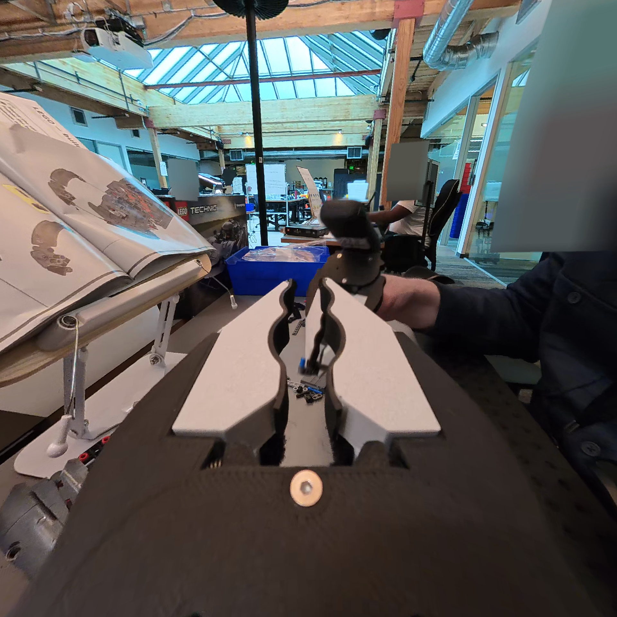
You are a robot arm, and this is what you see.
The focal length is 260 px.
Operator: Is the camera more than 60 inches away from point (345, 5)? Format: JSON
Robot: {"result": true}
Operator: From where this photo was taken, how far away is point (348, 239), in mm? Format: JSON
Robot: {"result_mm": 302}
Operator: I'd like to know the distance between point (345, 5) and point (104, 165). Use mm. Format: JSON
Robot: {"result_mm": 4567}
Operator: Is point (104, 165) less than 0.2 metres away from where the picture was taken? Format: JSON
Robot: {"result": false}
